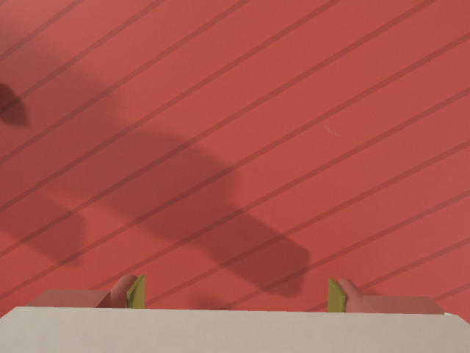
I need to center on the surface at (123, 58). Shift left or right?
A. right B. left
B
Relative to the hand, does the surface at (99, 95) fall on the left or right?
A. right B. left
B
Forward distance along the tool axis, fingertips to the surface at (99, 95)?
0.5 inches
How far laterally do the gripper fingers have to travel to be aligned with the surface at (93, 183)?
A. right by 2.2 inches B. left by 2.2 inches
B
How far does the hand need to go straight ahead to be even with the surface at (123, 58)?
0.4 inches
